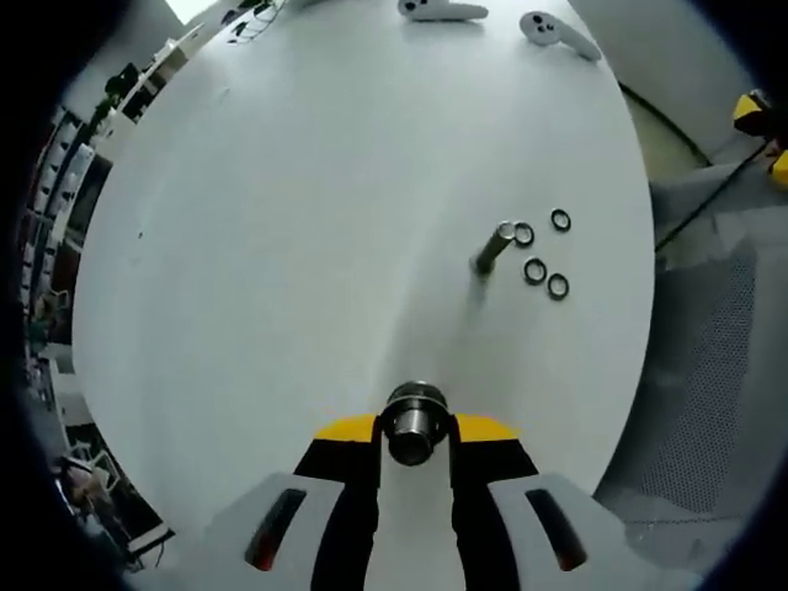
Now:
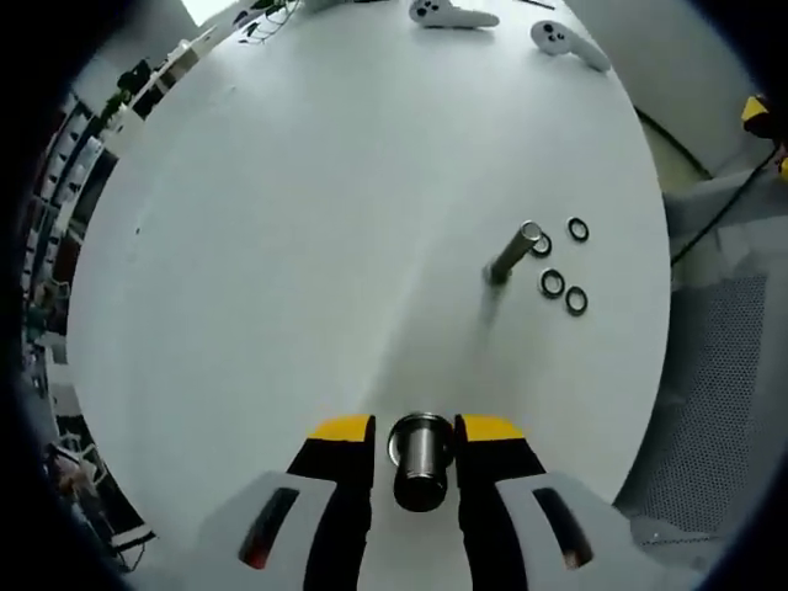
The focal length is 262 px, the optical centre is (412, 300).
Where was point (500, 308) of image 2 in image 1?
[486, 295]
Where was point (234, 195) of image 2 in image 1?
[234, 196]
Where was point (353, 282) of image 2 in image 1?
[352, 276]
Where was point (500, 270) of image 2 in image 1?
[484, 261]
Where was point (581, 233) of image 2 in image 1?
[564, 223]
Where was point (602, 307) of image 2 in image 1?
[584, 292]
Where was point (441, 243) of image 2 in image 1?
[430, 237]
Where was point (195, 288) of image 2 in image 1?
[202, 287]
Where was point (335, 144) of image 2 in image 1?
[329, 144]
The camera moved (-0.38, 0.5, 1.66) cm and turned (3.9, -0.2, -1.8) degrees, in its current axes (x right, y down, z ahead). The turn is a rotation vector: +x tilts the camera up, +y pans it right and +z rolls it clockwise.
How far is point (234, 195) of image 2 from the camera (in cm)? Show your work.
Match in image 1: (234, 196)
Lens distortion: too large to triangulate
Estimated depth: about 18.1 cm
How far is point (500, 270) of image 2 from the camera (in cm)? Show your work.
Match in image 1: (484, 261)
Lens distortion: small
Corrected for the turn = (484, 261) rotated by (-3.9, 0.2, 1.8) degrees = (485, 281)
Parallax in x = 485 - 500 = -15 px
Pixels from centre = 485 - 412 = 73 px
Depth = (focal length * move right - pixels from centre * move ahead) / parallax = (262 * (-0.38) - 73 * 1.66) / (-15) = (-99.56 - 121.18) / (-15) = -220.74 / (-15) = 14.7 cm
